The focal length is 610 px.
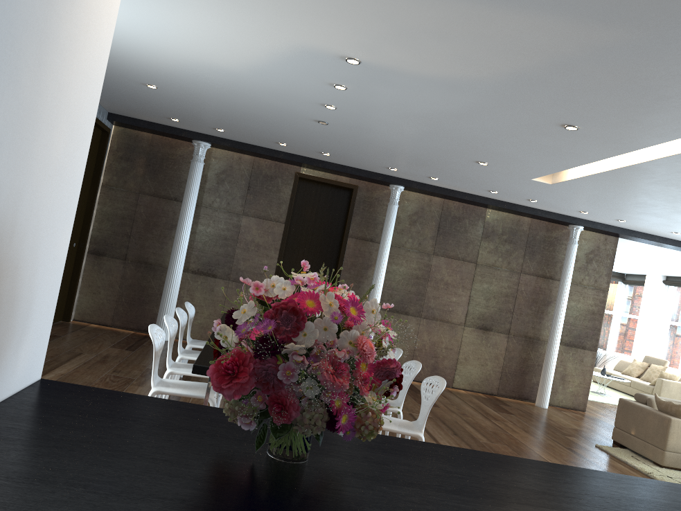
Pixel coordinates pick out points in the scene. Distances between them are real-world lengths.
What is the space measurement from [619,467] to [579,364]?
11.7ft

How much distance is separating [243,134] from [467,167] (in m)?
2.99

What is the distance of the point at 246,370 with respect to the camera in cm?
152

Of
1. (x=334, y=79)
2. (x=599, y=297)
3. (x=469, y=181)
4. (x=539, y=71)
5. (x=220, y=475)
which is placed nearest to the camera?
(x=220, y=475)

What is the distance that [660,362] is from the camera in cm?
1383

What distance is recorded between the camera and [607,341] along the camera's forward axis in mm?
17612

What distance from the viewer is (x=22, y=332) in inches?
68.7

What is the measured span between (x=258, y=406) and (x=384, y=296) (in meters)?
8.00

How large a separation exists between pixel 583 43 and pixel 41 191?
2.99 meters

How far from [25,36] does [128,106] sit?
6.92m

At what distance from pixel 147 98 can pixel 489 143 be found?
3.95 m

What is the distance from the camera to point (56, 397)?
183 centimetres

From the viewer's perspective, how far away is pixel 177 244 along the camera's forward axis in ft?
28.9

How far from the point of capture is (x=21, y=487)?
1.20 metres

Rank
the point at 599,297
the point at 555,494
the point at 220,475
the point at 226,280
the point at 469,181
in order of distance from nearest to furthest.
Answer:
the point at 220,475 < the point at 555,494 < the point at 469,181 < the point at 226,280 < the point at 599,297

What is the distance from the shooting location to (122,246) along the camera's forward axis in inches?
354

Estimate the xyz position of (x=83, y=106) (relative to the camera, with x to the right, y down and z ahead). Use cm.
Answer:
(-78, -45, 187)

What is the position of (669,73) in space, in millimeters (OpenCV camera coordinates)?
(1945, -1075, 3623)

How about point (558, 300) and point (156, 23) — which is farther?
point (558, 300)

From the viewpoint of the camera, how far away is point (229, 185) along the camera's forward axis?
920 cm

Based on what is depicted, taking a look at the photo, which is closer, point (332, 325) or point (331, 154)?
point (332, 325)

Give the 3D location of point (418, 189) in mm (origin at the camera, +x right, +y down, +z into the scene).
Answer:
(1160, -989, 9179)
